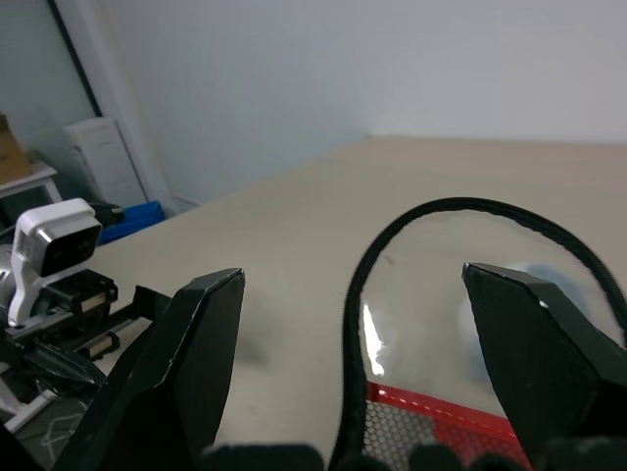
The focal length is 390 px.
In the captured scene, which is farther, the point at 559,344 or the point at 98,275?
the point at 98,275

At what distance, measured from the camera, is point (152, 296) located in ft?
0.987

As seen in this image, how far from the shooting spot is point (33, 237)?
245 mm

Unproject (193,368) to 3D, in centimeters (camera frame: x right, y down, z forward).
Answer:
(-1.9, 2.3, 6.5)

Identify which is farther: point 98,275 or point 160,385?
point 98,275

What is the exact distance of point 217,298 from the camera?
7.9cm

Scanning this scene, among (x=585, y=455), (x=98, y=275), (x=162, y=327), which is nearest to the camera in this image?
(x=585, y=455)

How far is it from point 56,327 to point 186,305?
24.3cm

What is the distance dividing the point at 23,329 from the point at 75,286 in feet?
0.131

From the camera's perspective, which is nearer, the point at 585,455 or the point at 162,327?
the point at 585,455

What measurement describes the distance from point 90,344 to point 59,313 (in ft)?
0.107

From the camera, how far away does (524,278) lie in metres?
0.081

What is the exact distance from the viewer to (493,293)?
88mm

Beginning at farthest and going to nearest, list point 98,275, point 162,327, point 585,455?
1. point 98,275
2. point 162,327
3. point 585,455

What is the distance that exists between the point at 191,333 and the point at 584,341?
65 mm

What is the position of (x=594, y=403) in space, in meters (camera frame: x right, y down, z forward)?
(0.044, 0.026, 0.059)

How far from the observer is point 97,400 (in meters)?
0.057

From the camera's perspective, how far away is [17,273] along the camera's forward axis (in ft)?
0.858

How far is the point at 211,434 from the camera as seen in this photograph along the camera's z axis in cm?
7.4

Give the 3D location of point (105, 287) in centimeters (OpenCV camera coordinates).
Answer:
(-14.6, 3.8, 27.7)

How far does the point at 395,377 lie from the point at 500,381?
19.0 cm

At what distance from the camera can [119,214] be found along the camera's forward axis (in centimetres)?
29.7

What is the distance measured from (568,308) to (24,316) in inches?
12.11
